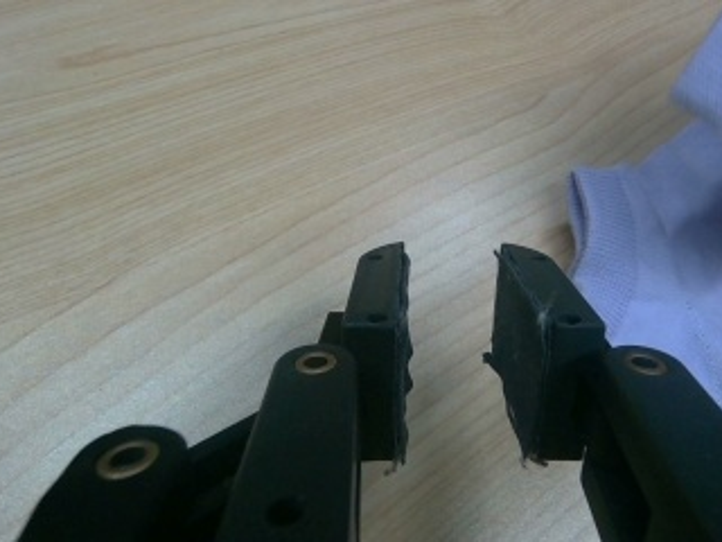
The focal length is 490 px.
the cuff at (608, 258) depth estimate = 13.5 cm
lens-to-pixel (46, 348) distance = 13.1 cm
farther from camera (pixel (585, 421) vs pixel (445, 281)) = Pixel (445, 281)
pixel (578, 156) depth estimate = 16.9 cm
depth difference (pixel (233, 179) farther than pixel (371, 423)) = 8.3 cm
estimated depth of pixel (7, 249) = 14.4 cm
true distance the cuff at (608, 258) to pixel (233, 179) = 11.6 cm
